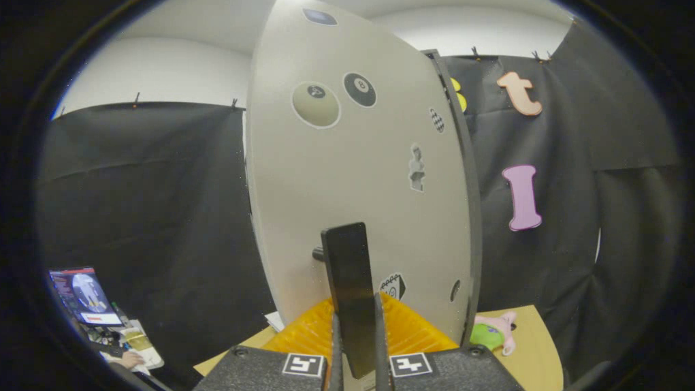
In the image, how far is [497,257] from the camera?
2.557ft

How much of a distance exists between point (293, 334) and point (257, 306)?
133.5cm

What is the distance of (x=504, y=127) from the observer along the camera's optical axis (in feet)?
2.461

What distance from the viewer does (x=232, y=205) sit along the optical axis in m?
1.145

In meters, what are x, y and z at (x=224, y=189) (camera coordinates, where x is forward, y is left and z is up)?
(1.126, 0.689, 0.056)

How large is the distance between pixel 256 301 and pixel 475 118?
5.253 ft

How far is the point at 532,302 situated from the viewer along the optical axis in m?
0.672

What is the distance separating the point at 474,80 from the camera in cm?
79.1

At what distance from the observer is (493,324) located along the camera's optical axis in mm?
476

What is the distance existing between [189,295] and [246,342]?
458 millimetres

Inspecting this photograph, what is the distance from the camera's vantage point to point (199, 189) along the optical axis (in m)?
1.007

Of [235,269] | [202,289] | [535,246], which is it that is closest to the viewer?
[535,246]

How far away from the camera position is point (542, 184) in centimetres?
67.6

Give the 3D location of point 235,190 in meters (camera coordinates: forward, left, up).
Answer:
(1.178, 0.643, 0.046)

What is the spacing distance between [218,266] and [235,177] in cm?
58.5

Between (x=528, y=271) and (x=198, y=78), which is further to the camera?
(x=198, y=78)

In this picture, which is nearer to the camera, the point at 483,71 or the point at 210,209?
the point at 483,71

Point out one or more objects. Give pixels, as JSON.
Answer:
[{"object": "laptop", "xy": [84, 295]}, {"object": "shoe cabinet door", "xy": [357, 186]}, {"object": "tan table", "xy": [534, 349]}]
